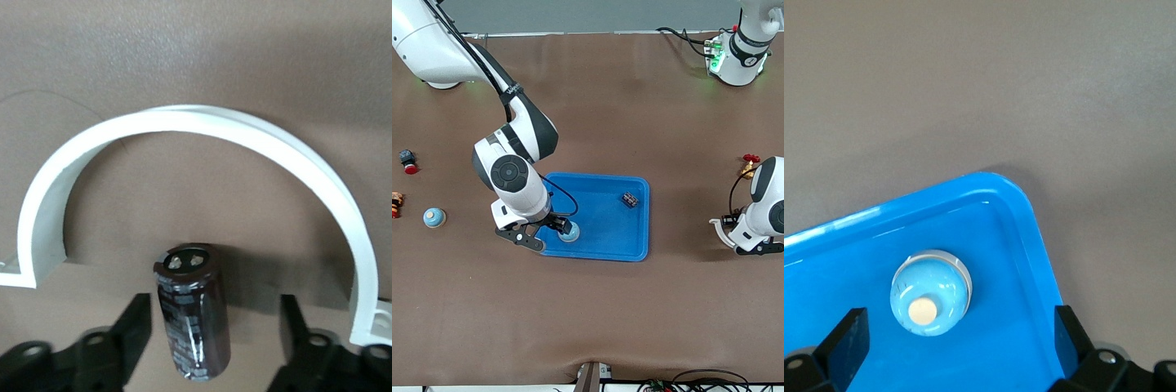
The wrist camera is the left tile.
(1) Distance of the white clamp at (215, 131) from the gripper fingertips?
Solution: 10.3 centimeters
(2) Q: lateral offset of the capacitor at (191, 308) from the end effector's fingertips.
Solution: Left 0.8 centimeters
